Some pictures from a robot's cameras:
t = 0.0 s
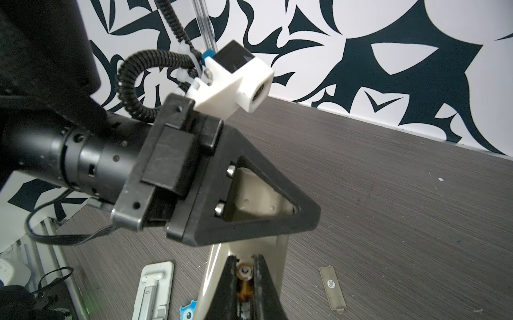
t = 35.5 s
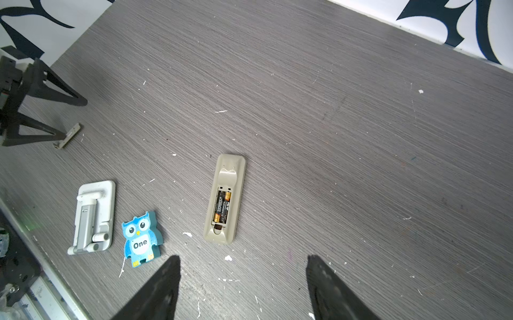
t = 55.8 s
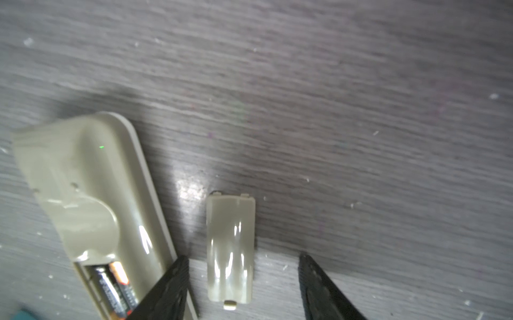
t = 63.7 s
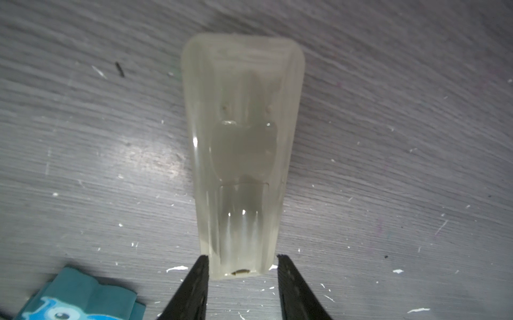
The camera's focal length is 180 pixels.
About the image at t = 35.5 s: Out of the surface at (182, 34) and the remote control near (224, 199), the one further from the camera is the surface at (182, 34).
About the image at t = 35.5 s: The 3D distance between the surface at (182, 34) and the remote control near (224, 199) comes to 37.4cm.
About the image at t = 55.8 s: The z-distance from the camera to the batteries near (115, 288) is 8.8cm.
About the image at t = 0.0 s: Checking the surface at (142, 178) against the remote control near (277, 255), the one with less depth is the surface at (142, 178).
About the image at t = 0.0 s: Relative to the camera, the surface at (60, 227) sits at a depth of 48.7cm.
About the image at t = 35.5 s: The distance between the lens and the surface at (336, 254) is 26.3cm.
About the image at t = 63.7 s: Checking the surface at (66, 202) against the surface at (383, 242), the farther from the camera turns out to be the surface at (383, 242).
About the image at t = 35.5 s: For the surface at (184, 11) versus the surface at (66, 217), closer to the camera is the surface at (66, 217).
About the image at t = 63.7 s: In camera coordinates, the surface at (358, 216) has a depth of 13.8cm.
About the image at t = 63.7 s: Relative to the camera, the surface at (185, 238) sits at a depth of 12.5cm.
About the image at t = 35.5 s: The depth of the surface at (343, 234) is 26.9cm.
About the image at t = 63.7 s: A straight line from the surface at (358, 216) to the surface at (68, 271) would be 21.0cm long.
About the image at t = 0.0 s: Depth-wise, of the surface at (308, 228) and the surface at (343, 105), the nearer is the surface at (308, 228).
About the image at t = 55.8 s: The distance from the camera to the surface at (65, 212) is 7.2cm.
